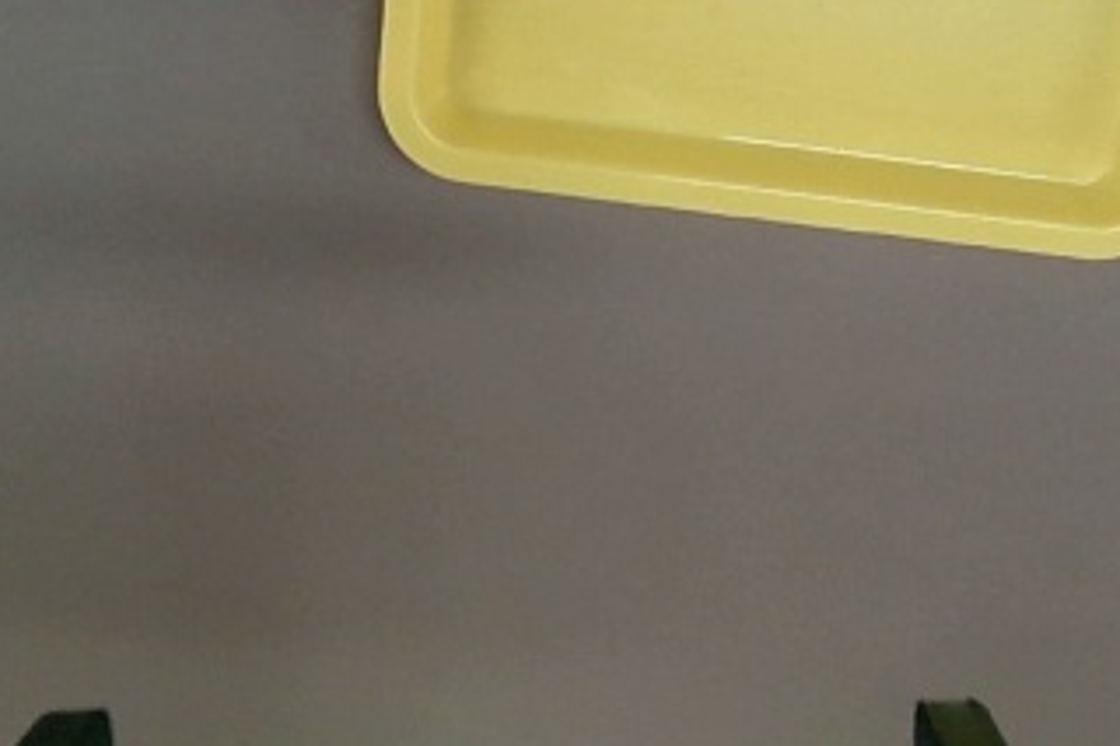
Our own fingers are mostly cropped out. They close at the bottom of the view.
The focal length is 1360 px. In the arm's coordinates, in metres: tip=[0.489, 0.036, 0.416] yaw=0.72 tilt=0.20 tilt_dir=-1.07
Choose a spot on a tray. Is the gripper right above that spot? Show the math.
Tray: at (530, 92)
Going straight down, the gripper lands at: (613, 68)
Gap right in the picture ≈ -0.034 m
Gap up in the picture ≈ -0.010 m
Picture right, in the arm's axes = (cos(yaw), sin(yaw)) = (cos(0.72), sin(0.72)) = (0.752, 0.659)
Picture up, in the arm's axes = (-sin(yaw), cos(yaw)) = (-0.659, 0.752)
Move = gap right × picture right + gap up × picture up = -0.034 × (0.752, 0.659) + (-0.010) × (-0.659, 0.752) = (-0.019, -0.030) m
Target = tip + move = (0.489, 0.036) + (-0.019, -0.030) = (0.470, 0.006) m
Distance to move = √((-0.019)² + (-0.030)²) = 0.036 m
Lined up (within 0.02 m)? 0.036 ≥ 0.02, so no
